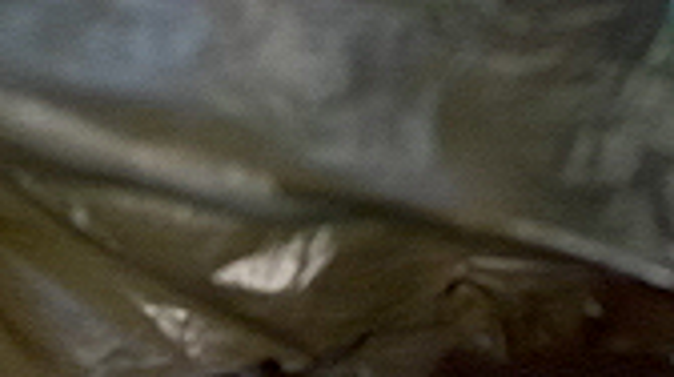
Q1. Tell me how far it is between the trash bag at column 351, row 270 and point column 82, row 250. [cm] Tell me briefly.
A1. ~9.1 centimeters

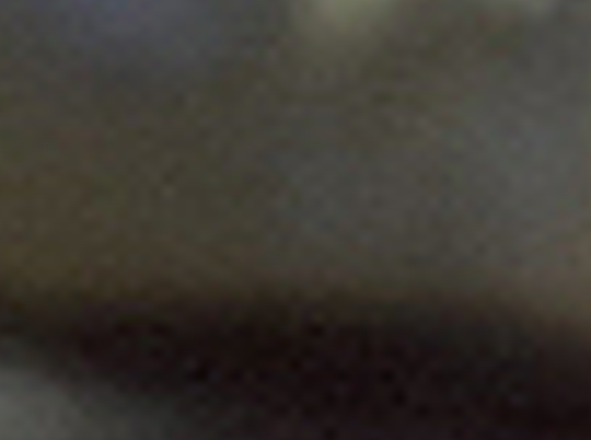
Q2. Tell me how far it is between point column 237, row 156 and point column 40, row 86. [cm] Tell me briefly.
A2. ~2.5 centimeters

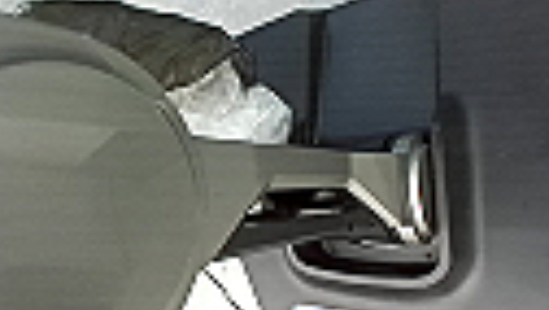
Q3. Tell me how far it is between the bag at column 237, row 106 and point column 19, row 141. [cm] Tell me briefly.
A3. ~25.3 centimeters

